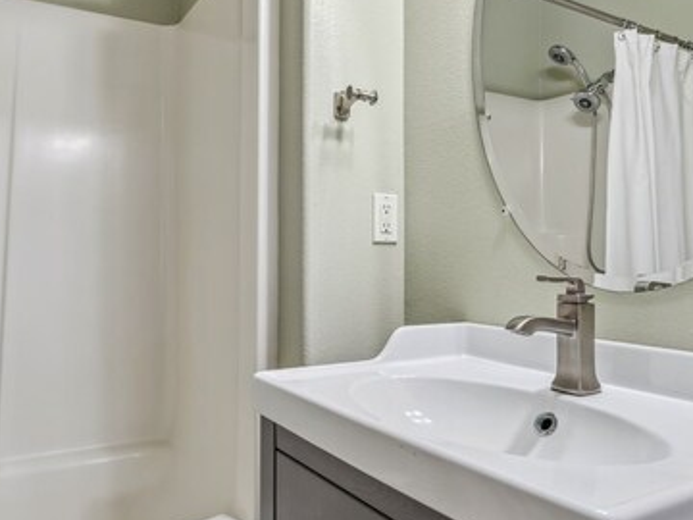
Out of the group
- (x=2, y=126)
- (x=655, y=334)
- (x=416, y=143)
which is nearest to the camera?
(x=655, y=334)

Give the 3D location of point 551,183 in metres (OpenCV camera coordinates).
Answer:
(0.38, -0.14, 1.11)

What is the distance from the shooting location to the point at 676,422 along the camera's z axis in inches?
29.2

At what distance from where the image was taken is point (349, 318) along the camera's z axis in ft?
4.24

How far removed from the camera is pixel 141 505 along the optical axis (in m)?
1.74

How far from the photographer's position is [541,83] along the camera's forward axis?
45.3 inches

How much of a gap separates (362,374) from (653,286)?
0.48m

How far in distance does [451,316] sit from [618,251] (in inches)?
15.3

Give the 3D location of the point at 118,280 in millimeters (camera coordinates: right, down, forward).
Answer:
(-741, 67, 1834)

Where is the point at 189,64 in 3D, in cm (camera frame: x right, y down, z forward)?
(-49, -61, 182)

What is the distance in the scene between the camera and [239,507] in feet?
4.28

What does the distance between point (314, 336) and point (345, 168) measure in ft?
1.24

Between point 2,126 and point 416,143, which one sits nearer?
point 416,143

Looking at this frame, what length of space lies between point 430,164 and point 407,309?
0.34 metres

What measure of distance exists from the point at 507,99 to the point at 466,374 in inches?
22.0

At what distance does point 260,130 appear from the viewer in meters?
1.29

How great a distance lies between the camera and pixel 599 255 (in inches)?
40.4

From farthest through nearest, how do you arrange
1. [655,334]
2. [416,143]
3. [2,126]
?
[2,126], [416,143], [655,334]

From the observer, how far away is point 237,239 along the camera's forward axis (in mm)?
1425

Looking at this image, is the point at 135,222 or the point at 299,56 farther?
the point at 135,222

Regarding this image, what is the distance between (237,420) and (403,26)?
103 cm

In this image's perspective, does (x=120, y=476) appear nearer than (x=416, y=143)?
No

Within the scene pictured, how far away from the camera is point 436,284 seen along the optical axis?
4.35 feet
